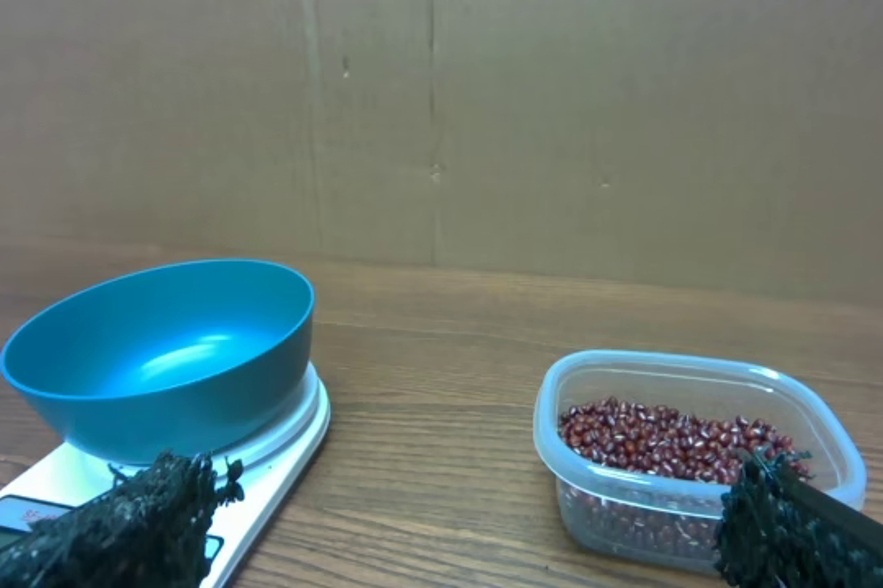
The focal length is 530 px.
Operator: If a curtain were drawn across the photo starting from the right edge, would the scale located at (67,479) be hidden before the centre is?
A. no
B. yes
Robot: A
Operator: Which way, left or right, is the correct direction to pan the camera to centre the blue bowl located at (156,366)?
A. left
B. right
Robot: A
